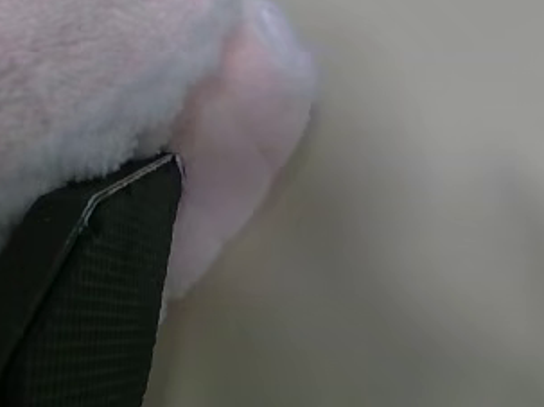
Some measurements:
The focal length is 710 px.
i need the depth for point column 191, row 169 11.3 centimetres
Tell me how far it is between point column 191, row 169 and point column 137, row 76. 2.8 centimetres
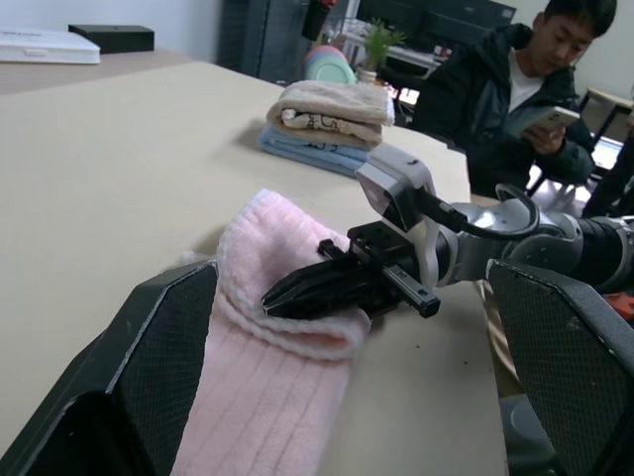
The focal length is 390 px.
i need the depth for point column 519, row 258 29.7 centimetres
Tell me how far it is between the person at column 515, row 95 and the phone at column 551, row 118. 23.8 centimetres
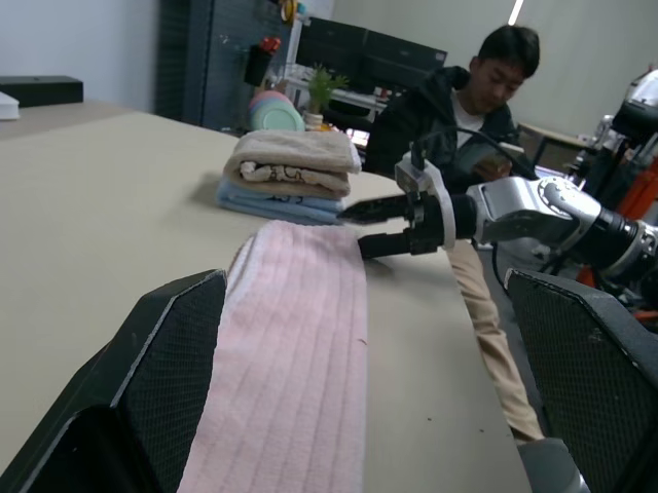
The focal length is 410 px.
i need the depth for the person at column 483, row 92 122.0 centimetres
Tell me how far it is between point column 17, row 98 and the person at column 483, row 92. 114.7 centimetres
